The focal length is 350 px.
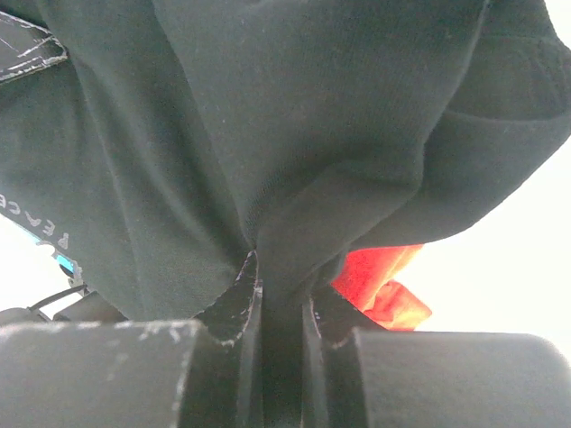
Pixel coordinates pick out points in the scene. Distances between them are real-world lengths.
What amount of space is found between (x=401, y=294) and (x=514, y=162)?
0.416ft

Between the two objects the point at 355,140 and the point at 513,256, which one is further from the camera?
the point at 513,256

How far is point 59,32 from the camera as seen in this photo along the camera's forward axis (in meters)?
0.155

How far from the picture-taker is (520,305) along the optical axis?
0.191 metres

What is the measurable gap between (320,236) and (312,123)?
0.107 feet

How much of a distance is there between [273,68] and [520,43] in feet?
0.257

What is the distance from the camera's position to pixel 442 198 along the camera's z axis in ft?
0.378

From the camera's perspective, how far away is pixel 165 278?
0.167 meters

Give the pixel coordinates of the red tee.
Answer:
(382,281)

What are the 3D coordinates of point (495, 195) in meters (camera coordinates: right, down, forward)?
(0.071, -0.006, 0.118)

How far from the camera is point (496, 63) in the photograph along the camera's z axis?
110mm

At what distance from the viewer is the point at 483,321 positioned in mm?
204

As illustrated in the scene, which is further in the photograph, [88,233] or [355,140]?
[88,233]

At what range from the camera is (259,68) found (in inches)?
4.06

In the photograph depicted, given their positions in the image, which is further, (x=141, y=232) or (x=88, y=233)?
(x=88, y=233)

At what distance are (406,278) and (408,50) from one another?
0.520 ft

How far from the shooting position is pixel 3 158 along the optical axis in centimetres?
18.2

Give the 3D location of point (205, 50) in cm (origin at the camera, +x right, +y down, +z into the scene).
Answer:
(-2.6, -5.3, 11.4)
